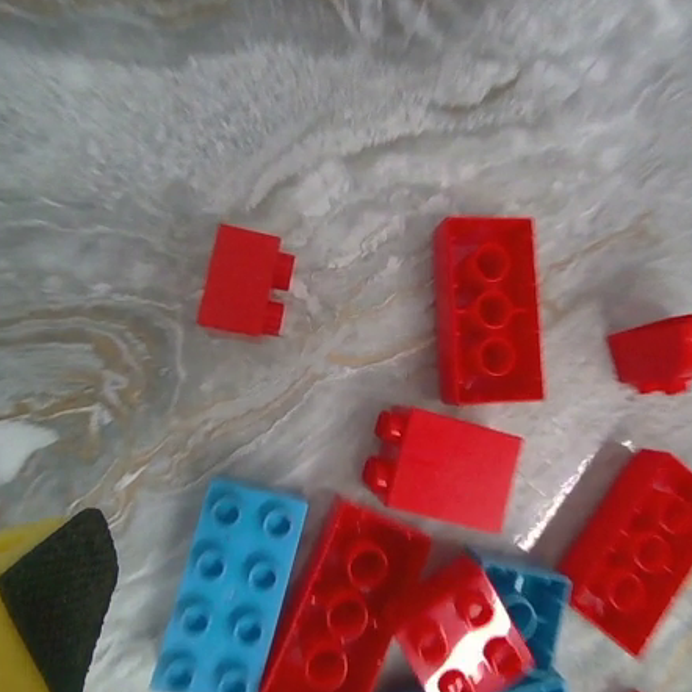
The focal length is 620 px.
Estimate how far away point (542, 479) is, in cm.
22.9
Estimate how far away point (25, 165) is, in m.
0.206
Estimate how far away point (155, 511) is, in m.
0.202
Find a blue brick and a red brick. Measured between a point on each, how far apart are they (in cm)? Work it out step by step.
Blue brick: pixel (229, 584), depth ≈ 18.6 cm
Red brick: pixel (353, 597), depth ≈ 19.1 cm
Gap in the image plane ≈ 3.8 cm
Depth gap = 19.1 − 18.6 = 0.5 cm
Straight-line distance = √(gap in the image plane² + depth gap²) = √(3.8² + 0.5²) = 3.8 cm
